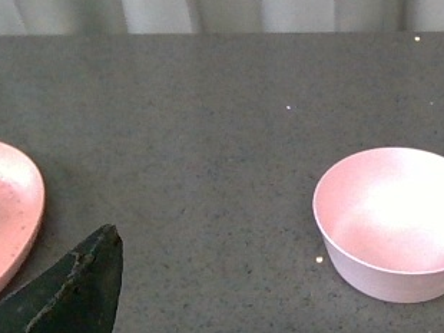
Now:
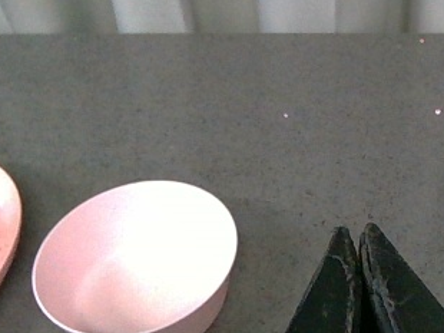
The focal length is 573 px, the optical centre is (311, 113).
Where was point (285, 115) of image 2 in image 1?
[288, 107]
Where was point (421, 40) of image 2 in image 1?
[417, 38]
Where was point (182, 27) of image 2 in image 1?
[189, 28]
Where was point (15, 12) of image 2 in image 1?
[30, 14]
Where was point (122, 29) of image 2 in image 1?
[132, 30]
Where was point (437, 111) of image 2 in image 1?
[431, 102]
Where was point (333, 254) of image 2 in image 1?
on the gripper
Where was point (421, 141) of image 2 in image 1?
[416, 130]
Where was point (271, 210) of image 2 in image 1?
[275, 192]
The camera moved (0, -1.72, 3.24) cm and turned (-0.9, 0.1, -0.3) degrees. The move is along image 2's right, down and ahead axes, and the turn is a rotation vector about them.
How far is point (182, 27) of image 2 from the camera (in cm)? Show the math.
In image 1: (189, 28)
Lens distortion: small
Corrected for the turn = (189, 28) rotated by (0.9, -0.1, 0.3) degrees = (188, 18)
Parallax in y = 18 - 27 = -9 px, too small to triangulate
Estimated depth ≈ 68.6 cm
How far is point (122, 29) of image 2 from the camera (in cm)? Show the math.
In image 1: (132, 30)
Lens distortion: small
Corrected for the turn = (132, 30) rotated by (0.9, -0.1, 0.3) degrees = (131, 20)
Parallax in x = 131 - 122 = 9 px, too small to triangulate
Estimated depth ≈ 69.2 cm
